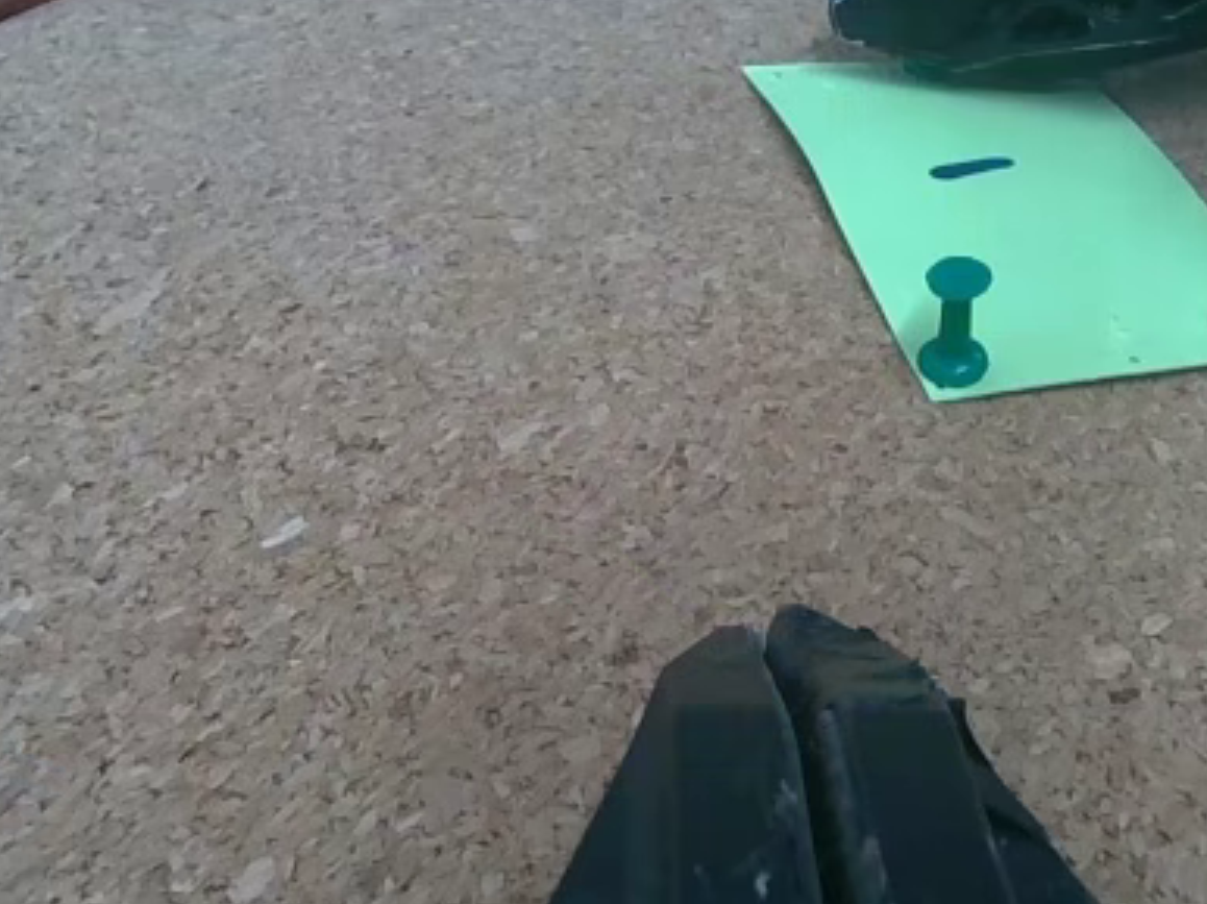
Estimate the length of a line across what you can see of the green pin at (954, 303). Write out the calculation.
True span ≈ 1.4 cm
Opposite edges: (951, 386), (956, 258)
Apparent span = √((956 − 951)² + (386 − 258)²) = 128 px
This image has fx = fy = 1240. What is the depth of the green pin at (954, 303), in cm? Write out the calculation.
Depth = focal length × true span / apparent span = 1240 × 1.4 / 128 = 13.6 cm
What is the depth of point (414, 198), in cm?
15.6
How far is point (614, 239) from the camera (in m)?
0.15
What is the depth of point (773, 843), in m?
0.07
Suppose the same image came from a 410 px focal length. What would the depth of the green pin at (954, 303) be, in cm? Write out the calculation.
Depth = focal length × true span / apparent span = 410 × 1.4 / 128 = 4.5 cm
